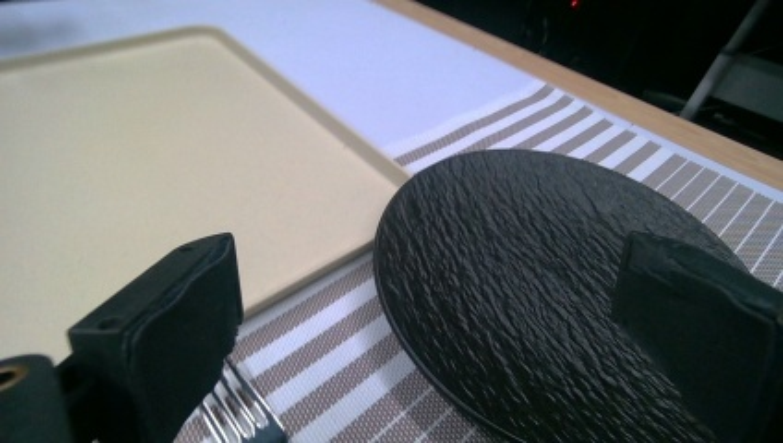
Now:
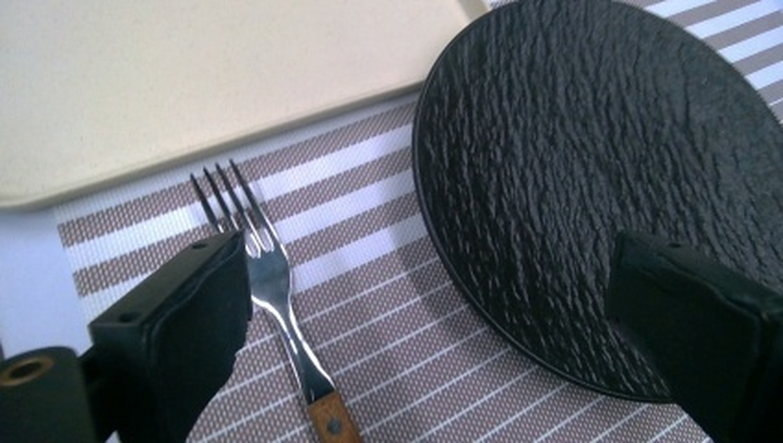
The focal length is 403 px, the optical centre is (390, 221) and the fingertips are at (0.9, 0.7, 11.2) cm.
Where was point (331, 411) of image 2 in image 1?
out of view
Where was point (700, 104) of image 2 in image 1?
[601, 200]
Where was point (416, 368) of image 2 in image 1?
out of view
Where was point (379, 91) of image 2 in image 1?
[338, 256]
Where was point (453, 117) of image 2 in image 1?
[406, 259]
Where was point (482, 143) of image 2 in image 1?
[438, 273]
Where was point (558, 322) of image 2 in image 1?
[566, 415]
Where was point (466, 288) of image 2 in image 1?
[463, 404]
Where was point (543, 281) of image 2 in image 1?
[536, 379]
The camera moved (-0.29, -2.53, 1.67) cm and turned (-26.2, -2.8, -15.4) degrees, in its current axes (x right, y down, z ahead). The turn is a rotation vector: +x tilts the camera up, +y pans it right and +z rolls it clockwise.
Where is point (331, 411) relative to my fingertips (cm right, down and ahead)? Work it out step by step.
In image 1: out of view, so can't triangulate
Depth: about 15.3 cm
Right of the camera = (x - centre x) * depth / focal length = (331 - 390) * 15.3 / 403 = -2.2 cm
Down from the camera = (y - centre y) * depth / focal length = (411 - 221) * 15.3 / 403 = 7.2 cm
From the fingertips = (right, down, depth) - fingertips = (-2.2, 7.2, 15.3) - (0.9, 0.7, 11.2) = (-3.1, 6.5, 4.1) cm
Would the fingertips close on that exact spot? no
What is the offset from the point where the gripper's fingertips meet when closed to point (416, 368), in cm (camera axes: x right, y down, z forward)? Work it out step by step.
In image 1: out of view, so can't triangulate
Depth: about 17.3 cm
Right of the camera = (x - centre x) * depth / focal length = (416 - 390) * 17.3 / 403 = 1.1 cm
Down from the camera = (y - centre y) * depth / focal length = (368 - 221) * 17.3 / 403 = 6.3 cm
From the fingertips = (right, down, depth) - fingertips = (1.1, 6.3, 17.3) - (0.9, 0.7, 11.2) = (0.2, 5.6, 6.1) cm
Would the fingertips close on that exact spot? no
